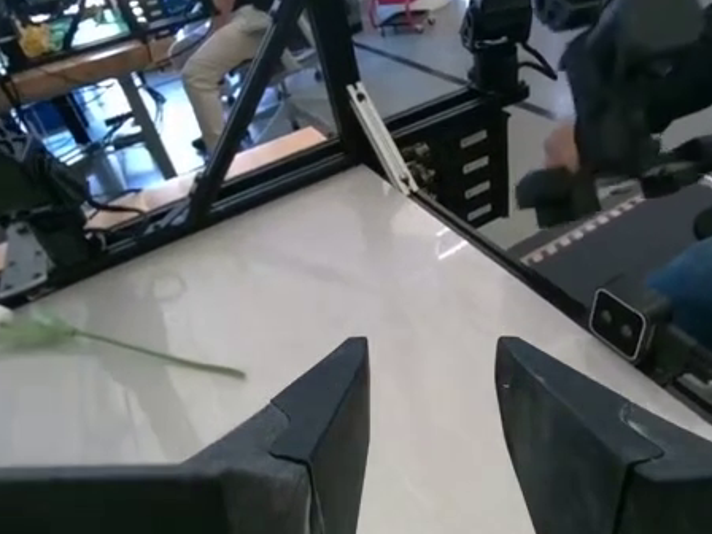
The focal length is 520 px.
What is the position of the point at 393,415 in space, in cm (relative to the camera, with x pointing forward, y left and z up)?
(37.7, -2.8, -10.9)

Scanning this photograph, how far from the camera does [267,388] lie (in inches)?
16.64

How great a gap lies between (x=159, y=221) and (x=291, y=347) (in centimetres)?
27.9

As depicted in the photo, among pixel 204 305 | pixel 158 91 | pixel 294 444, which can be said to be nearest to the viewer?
pixel 294 444

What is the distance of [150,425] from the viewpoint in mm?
416

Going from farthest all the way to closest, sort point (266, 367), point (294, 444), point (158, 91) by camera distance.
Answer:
point (158, 91), point (266, 367), point (294, 444)

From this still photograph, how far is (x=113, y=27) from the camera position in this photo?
1730mm

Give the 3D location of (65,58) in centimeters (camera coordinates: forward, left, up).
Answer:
(165.3, 90.3, 65.2)

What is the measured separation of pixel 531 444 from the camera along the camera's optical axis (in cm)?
8.4

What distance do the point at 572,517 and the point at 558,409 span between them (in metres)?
0.015

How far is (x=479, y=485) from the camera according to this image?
1.058ft

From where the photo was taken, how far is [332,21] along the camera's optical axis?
59.7cm

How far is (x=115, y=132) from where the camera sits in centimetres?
271.1

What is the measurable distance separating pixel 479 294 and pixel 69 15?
1.842m

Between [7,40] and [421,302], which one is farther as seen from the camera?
[7,40]

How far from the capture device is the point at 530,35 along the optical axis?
0.738 metres

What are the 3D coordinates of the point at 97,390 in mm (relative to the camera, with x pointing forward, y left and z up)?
(458, 225, -108)

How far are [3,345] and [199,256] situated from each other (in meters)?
0.208

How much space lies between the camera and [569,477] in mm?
70

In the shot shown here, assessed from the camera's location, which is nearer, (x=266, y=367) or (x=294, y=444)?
(x=294, y=444)

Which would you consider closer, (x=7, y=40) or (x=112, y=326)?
(x=112, y=326)

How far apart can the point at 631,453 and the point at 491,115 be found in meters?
0.759

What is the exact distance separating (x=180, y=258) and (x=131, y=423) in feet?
0.739
